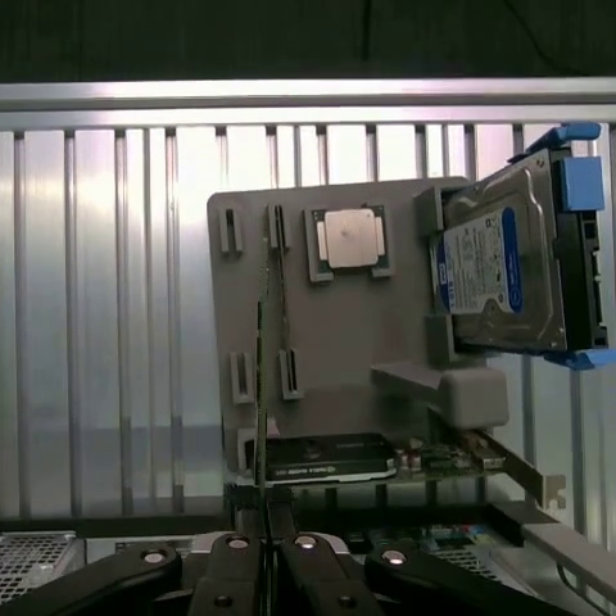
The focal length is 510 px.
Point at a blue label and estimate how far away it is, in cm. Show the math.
Position in the image: (510, 225)
Edges: (507, 208), (516, 311)
Size in the image = sqrt((516 - 507)^2 + (311 - 208)^2) = 103 px
Actual size ≈ 5.8 cm
Distance = focal length * actual size / size in the image = 510 * 5.8 / 103 = 28.7 cm
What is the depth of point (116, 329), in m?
0.39
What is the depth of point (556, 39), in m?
1.30
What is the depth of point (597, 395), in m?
0.40
